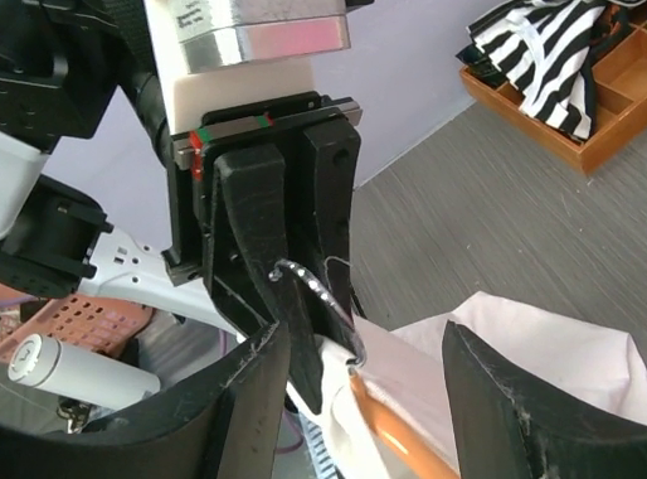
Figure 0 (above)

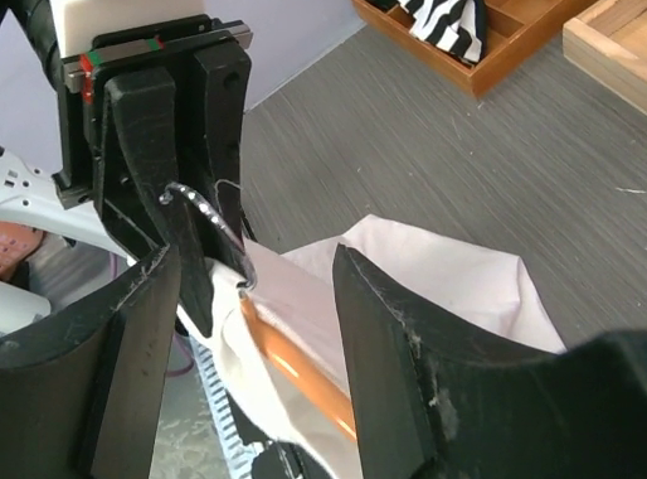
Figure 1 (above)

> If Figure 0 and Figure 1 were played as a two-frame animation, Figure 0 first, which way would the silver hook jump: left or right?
left
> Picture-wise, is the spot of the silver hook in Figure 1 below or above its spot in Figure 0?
above
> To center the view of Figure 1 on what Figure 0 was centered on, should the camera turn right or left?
left
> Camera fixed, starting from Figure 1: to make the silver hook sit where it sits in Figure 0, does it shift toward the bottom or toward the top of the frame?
toward the bottom
